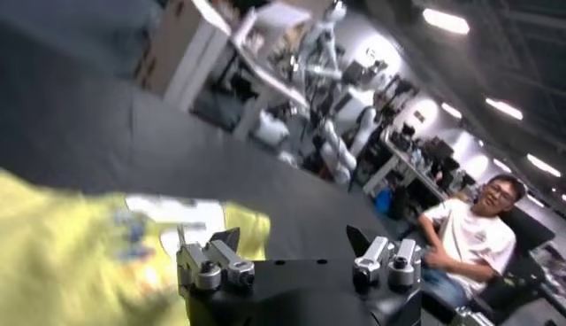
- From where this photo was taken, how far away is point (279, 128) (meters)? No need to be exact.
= 3.0
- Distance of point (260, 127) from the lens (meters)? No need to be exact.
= 2.9
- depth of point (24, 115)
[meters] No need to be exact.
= 0.3
